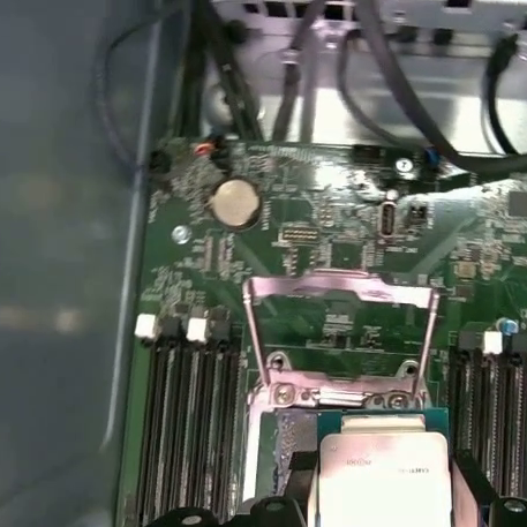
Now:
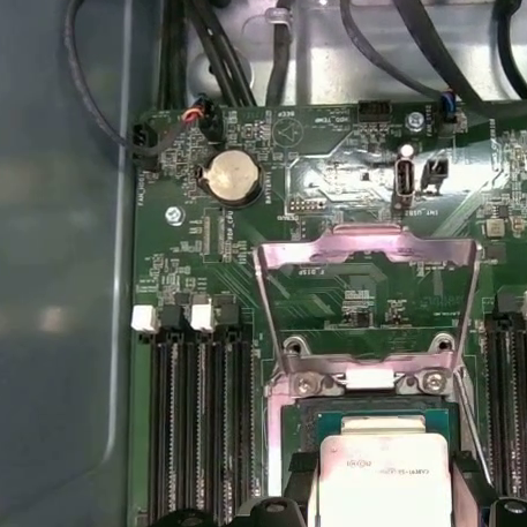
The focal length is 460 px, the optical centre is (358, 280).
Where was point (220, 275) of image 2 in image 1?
[218, 290]
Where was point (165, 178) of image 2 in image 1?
[175, 199]
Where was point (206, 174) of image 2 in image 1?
[212, 200]
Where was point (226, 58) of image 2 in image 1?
[239, 92]
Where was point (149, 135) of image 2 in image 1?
[164, 162]
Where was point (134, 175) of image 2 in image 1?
[147, 196]
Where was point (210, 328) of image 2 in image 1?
[203, 339]
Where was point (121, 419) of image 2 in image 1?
[120, 411]
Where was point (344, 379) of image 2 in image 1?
[318, 394]
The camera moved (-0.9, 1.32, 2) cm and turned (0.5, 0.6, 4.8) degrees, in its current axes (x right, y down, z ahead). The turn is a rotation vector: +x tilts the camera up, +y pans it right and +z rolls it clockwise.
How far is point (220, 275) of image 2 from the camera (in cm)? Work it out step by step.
Same point in image 1: (218, 290)
Lens distortion: small
Corrected for the turn = (218, 290) rotated by (-0.5, -0.6, -4.8) degrees = (214, 306)
Parallax in y = 306 - 275 = 31 px
Pixels from centre = 306 - 280 = 26 px
Depth = (focal length * move down - pixels from centre * move ahead) / parallax = (460 * 1.32 - 26 * 2) / 31 = (607.2 - 52) / 31 = 555.2 / 31 = 17.9 cm
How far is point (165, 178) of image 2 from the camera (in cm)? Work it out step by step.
Same point in image 1: (175, 199)
Lens distortion: small
Corrected for the turn = (175, 199) rotated by (-0.5, -0.6, -4.8) degrees = (164, 219)
Parallax in y = 219 - 178 = 41 px
Pixels from centre = 219 - 280 = -61 px
Depth = (focal length * move down - pixels from centre * move ahead) / parallax = (460 * 1.32 - (-61) * 2) / 41 = (607.2 - (-122)) / 41 = 729.2 / 41 = 17.8 cm
